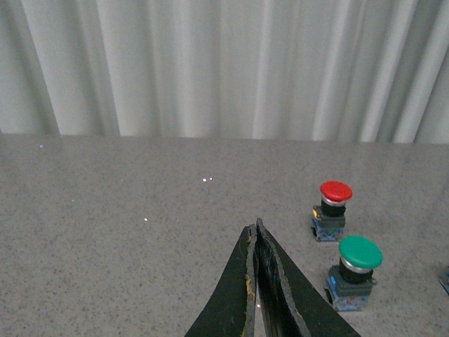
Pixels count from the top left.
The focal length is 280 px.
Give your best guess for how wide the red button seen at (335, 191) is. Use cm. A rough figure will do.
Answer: 4cm.
